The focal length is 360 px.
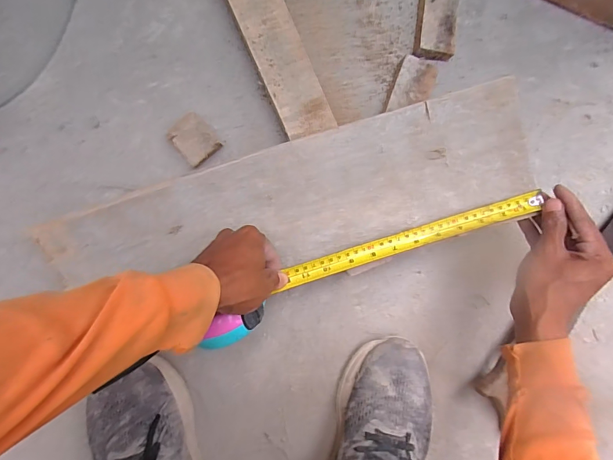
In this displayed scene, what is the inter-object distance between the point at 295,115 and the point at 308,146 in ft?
0.161

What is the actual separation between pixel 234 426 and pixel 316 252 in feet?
0.820

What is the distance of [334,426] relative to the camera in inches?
18.27

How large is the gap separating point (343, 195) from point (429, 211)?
102 millimetres

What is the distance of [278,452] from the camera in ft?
1.511

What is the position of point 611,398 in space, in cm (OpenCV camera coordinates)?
(42.9, 23.6, 50.6)

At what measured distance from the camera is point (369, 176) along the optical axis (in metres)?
0.401

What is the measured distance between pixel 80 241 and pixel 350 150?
0.320 metres

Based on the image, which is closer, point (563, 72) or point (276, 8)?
point (276, 8)

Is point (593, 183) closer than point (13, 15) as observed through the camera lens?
No

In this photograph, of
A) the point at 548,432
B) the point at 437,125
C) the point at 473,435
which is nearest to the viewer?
the point at 548,432

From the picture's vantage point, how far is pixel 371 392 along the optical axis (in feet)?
1.370

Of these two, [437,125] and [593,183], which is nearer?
[437,125]

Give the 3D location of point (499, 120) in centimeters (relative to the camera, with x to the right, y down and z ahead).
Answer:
(21.0, -11.9, 39.2)

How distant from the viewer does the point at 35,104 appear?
0.424m

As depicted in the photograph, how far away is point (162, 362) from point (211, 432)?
0.112m

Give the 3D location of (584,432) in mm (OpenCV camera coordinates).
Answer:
(237, 173, 307)

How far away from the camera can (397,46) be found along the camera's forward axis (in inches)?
18.15

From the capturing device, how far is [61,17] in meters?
0.417

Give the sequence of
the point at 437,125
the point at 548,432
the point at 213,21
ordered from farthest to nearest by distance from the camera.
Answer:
the point at 213,21 → the point at 437,125 → the point at 548,432

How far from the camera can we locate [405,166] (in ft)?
1.310

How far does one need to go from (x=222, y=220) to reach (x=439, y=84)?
0.327m

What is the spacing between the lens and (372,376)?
423 mm
